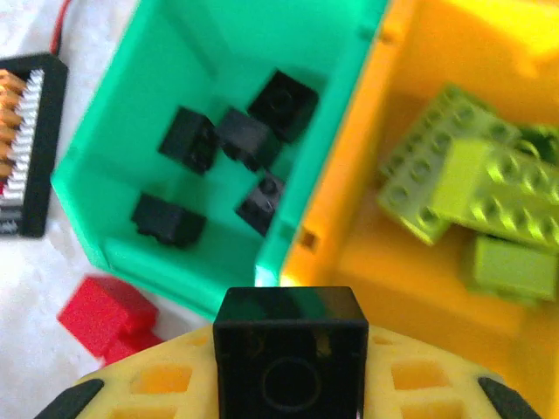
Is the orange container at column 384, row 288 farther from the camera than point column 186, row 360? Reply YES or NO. YES
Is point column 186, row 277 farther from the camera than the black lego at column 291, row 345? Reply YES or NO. YES
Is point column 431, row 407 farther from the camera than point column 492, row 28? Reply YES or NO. NO
